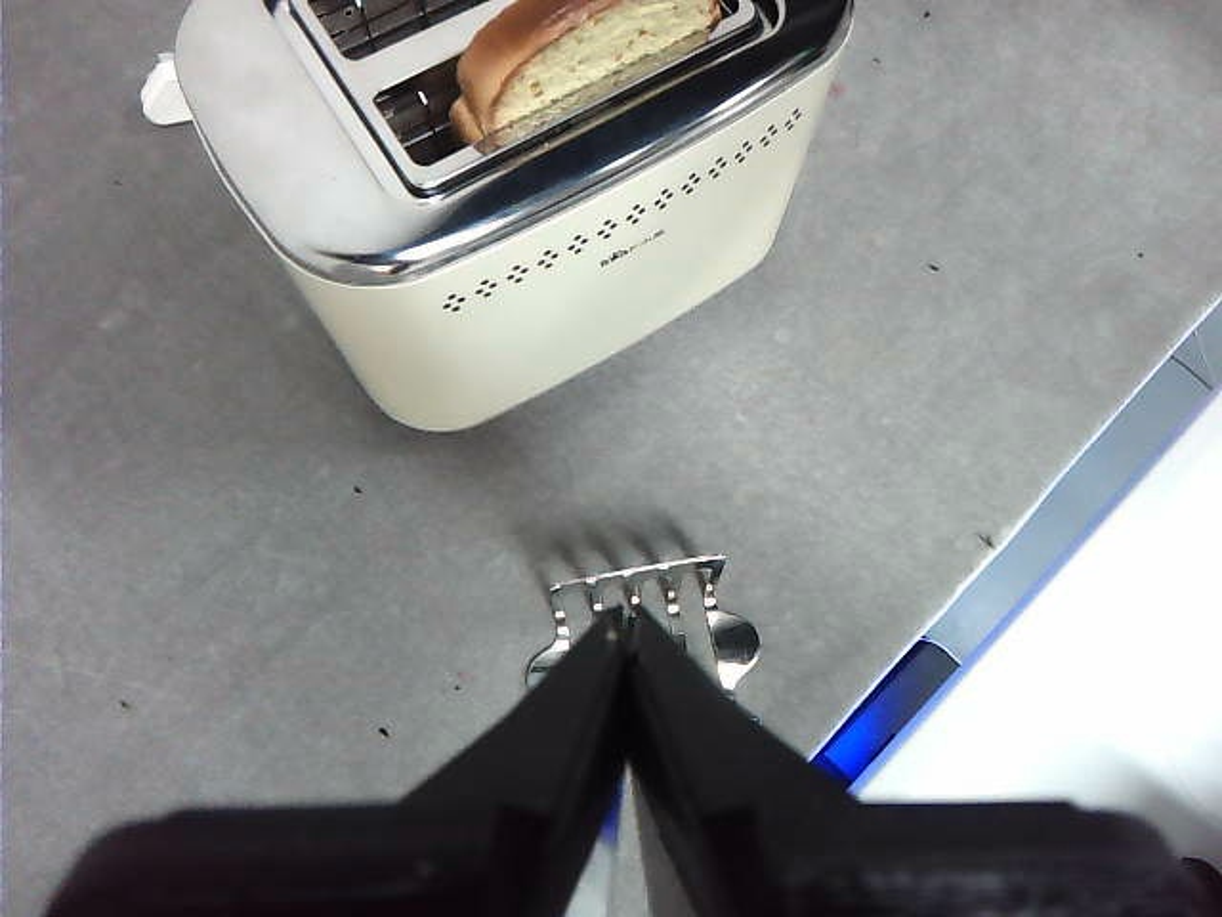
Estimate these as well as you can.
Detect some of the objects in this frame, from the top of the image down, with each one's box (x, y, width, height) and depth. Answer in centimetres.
1. bread slice: [451, 0, 269, 145]; 29.6 cm
2. cream toaster: [174, 0, 678, 430]; 31.5 cm

